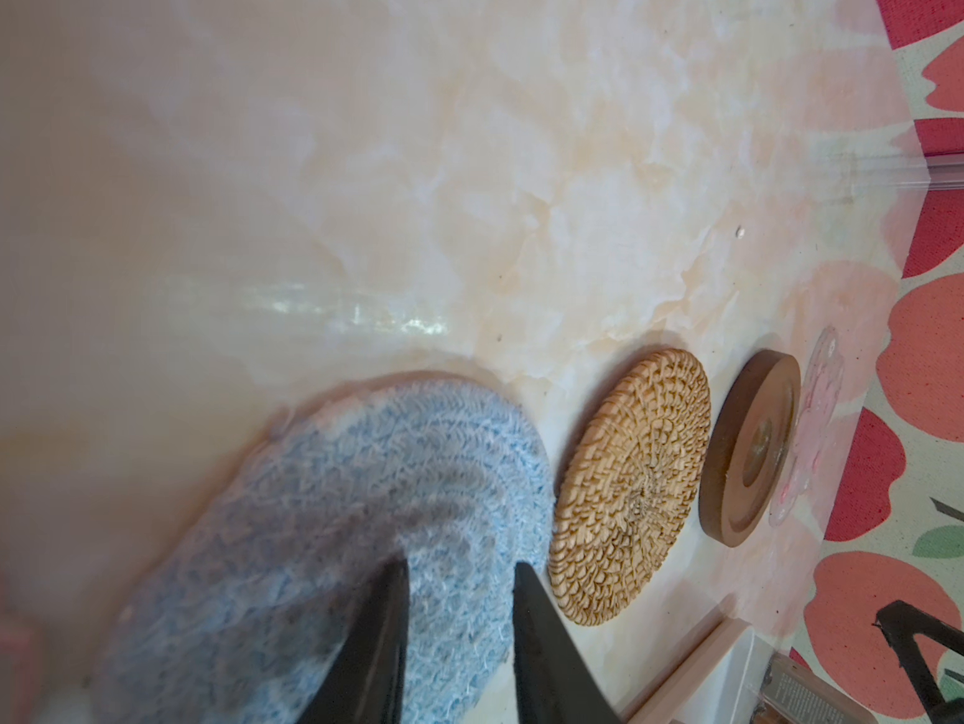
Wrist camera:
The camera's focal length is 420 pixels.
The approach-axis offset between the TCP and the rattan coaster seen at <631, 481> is 6.0 cm.
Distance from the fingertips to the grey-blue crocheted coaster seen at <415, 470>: 2.5 cm.
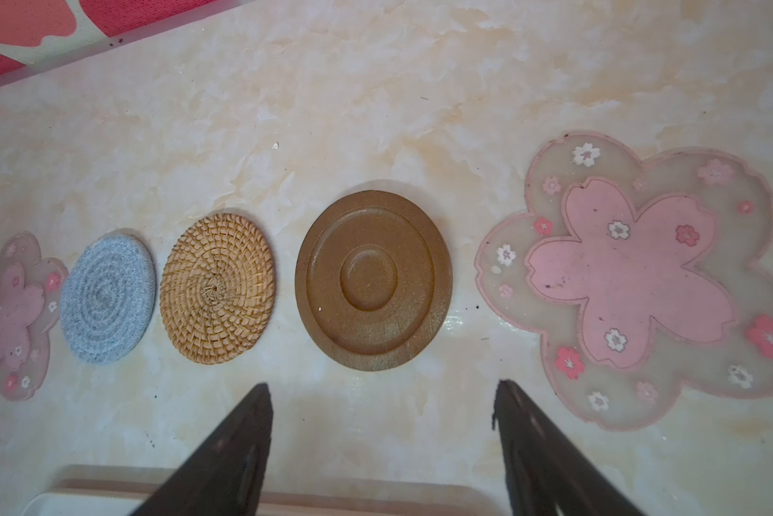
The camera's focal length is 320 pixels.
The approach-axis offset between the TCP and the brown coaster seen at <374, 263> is 11.9 cm.
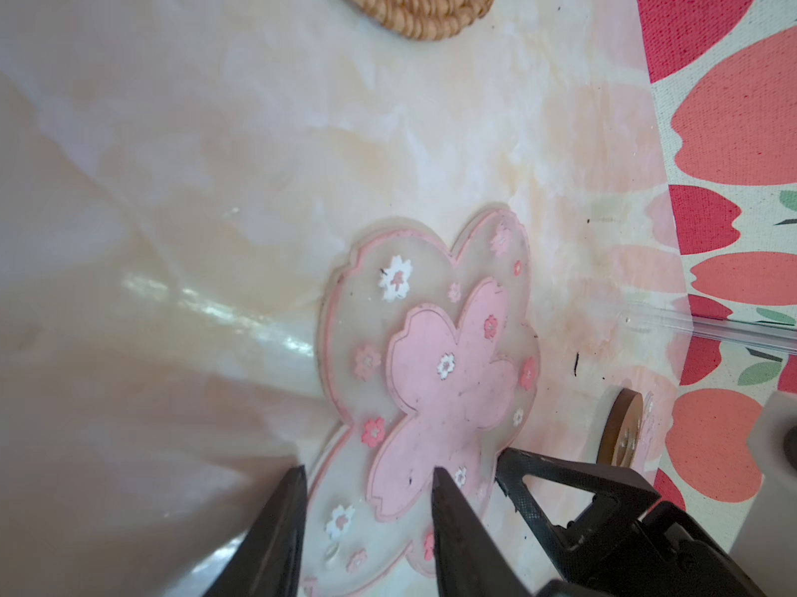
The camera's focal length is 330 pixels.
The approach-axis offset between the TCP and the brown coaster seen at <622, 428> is 16.8 cm.
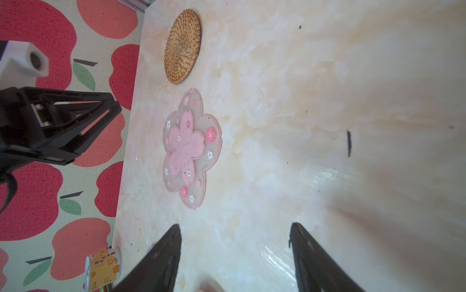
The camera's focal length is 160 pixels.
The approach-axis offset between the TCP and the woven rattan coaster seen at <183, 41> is 23.2 cm.
